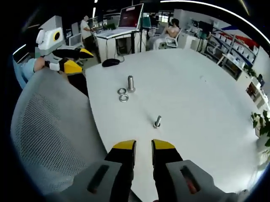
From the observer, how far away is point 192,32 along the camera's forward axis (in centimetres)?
281.3

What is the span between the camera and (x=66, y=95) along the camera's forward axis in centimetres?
23.5

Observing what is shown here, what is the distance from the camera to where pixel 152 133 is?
24.9 cm

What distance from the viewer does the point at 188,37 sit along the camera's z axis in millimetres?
2351

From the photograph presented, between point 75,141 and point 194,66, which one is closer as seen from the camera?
point 75,141

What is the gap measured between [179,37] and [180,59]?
3218 mm

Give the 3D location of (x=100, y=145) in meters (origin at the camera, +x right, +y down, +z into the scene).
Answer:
(-0.119, 0.134, 0.226)

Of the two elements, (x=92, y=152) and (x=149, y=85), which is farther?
(x=149, y=85)

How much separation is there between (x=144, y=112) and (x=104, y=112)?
0.139 metres

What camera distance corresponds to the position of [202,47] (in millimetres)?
2800

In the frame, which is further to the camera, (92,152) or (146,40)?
(146,40)

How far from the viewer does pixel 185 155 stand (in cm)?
20.0

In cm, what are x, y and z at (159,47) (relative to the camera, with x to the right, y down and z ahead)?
(50.7, -142.0, 199.5)

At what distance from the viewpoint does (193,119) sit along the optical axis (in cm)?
27.7

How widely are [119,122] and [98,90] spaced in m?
0.186

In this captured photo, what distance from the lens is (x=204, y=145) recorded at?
20.9cm

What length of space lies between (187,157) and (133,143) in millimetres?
208
